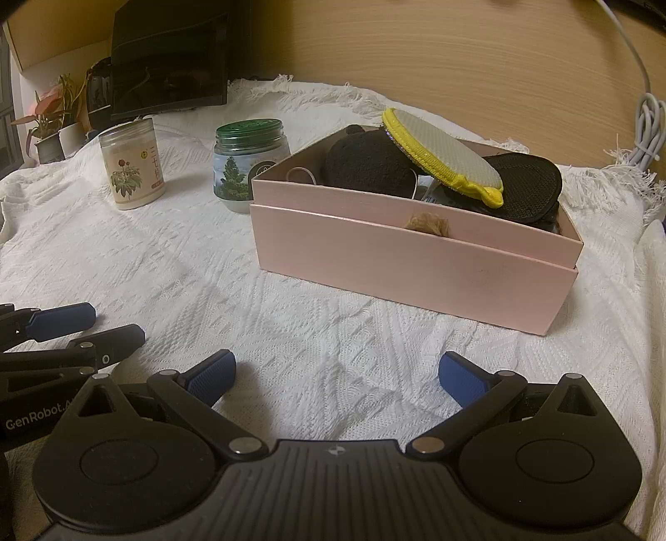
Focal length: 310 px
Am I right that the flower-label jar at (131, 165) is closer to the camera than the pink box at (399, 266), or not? Nope.
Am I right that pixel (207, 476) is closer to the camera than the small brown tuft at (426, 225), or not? Yep.
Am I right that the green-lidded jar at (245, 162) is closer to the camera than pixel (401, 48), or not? Yep.
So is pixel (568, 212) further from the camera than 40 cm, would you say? Nope.
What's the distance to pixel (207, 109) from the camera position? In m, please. Roughly 0.504 m.
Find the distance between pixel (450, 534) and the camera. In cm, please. Roughly 3.3 cm.
